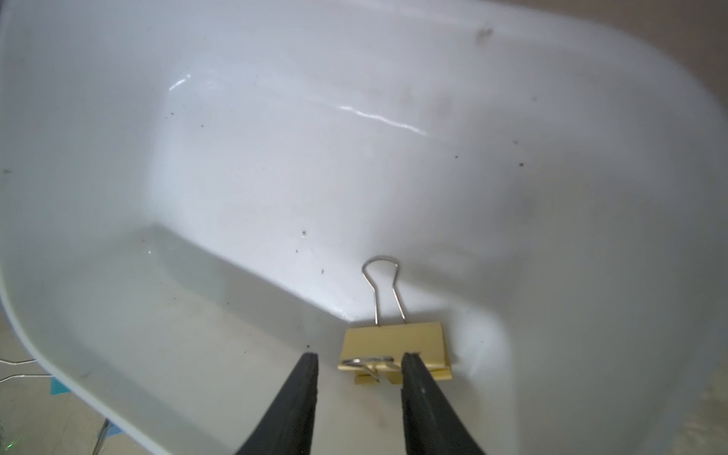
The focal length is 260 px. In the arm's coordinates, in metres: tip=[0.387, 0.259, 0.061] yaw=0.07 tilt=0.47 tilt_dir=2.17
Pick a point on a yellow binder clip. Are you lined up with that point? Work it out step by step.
Yellow binder clip: pixel (375, 348)
Spot straight below the gripper: (379, 326)
Offset right in the image ≈ -0.002 m
Offset up in the image ≈ -0.008 m
Image right, in the arm's axes = (cos(yaw), sin(yaw)) = (cos(0.07), sin(0.07)) = (0.998, 0.070)
Image up, in the arm's axes = (-sin(yaw), cos(yaw)) = (-0.070, 0.998)
Move = offset right * image right + offset up * image up = -0.002 * (0.998, 0.070) + (-0.008) * (-0.070, 0.998) = (-0.001, -0.008) m
Target = tip + move = (0.387, 0.259) + (-0.001, -0.008) = (0.386, 0.251) m
Length of the move = sqrt((-0.001)^2 + (-0.008)^2) = 0.008 m
Lined up (within 0.02 m)? 0.008 < 0.02, so yes
